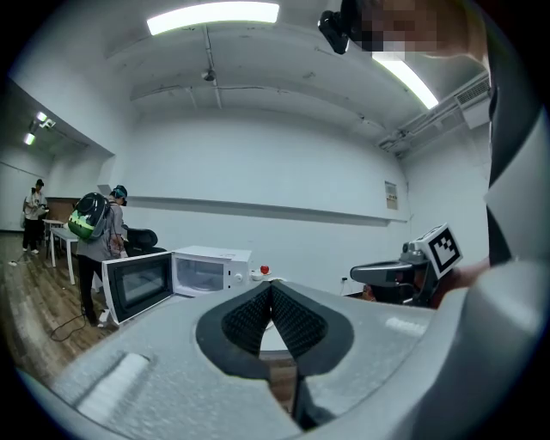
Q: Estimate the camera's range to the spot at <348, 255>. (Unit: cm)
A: roughly 197 cm
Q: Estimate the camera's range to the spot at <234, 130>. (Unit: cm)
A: roughly 173 cm
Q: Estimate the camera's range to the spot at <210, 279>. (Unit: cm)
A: roughly 78 cm
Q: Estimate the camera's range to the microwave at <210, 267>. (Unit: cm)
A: roughly 87 cm
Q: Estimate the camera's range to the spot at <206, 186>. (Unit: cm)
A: roughly 162 cm
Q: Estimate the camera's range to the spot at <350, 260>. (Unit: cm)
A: roughly 197 cm
